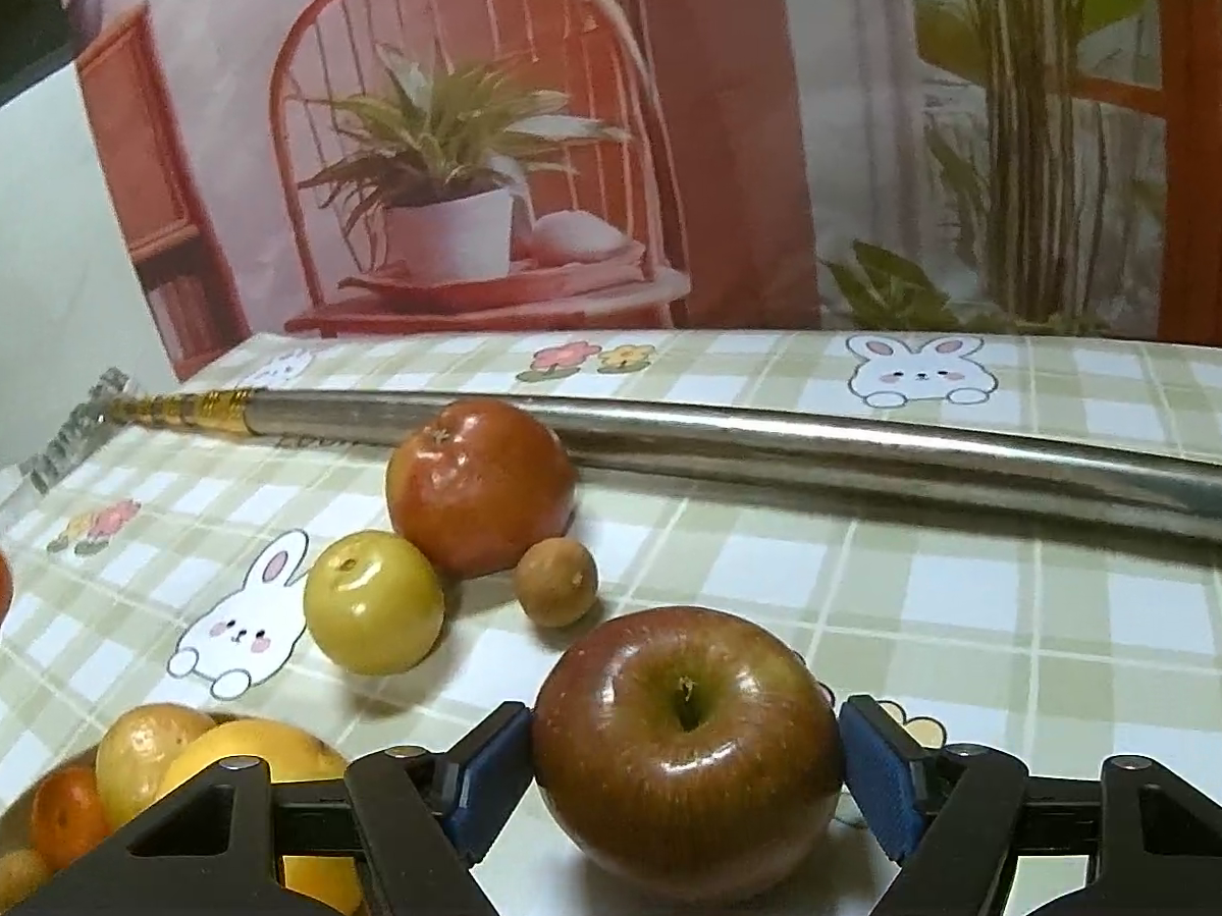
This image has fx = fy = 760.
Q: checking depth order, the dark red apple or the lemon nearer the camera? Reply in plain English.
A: Looking at the dark red apple and the lemon, what sits nearer the lens is the dark red apple.
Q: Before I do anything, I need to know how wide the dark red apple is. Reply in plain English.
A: Width-wise, the dark red apple comes in at 0.053 metres.
